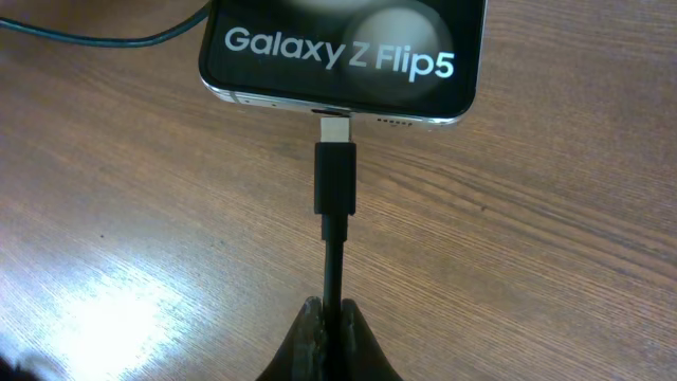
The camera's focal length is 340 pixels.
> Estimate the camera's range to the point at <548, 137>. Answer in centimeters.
27.4
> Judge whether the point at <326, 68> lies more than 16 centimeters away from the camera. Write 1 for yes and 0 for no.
0
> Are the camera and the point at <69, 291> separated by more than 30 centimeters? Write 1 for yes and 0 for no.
1
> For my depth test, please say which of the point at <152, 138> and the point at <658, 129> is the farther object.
point at <152, 138>
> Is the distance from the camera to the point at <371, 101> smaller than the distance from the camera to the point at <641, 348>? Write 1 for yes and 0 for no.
1
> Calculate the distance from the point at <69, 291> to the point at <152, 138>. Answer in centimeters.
18.8
